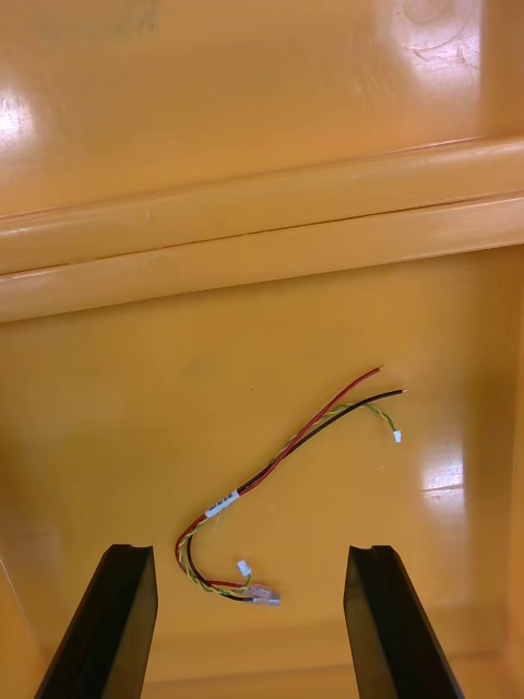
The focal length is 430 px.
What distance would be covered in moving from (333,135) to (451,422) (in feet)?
0.505

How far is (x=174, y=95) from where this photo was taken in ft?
0.581

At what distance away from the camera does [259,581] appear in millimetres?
262

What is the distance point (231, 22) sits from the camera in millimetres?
169

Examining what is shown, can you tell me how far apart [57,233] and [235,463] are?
0.495 ft

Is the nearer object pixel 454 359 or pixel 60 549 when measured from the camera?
pixel 454 359

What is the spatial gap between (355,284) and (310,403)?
2.55 inches

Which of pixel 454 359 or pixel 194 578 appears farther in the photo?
pixel 194 578

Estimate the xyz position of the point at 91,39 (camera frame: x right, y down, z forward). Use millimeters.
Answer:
(-65, -124, 171)

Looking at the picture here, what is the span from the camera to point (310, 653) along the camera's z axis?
0.925 feet

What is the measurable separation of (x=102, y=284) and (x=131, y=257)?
0.013 meters

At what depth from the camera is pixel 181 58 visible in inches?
6.80

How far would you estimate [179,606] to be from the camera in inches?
10.61

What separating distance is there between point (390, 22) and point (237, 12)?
0.061 meters

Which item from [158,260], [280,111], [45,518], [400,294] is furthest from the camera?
[45,518]

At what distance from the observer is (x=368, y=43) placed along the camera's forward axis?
171 mm

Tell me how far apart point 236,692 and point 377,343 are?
25.3cm

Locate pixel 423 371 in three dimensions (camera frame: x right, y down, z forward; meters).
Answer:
(0.086, 0.012, 0.218)

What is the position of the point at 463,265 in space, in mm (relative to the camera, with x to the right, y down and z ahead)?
(98, -39, 200)

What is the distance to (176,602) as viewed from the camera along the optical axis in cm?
26.8

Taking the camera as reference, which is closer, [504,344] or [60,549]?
[504,344]

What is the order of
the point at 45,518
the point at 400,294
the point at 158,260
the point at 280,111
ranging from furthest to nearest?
the point at 45,518
the point at 400,294
the point at 280,111
the point at 158,260

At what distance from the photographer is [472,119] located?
18.0cm
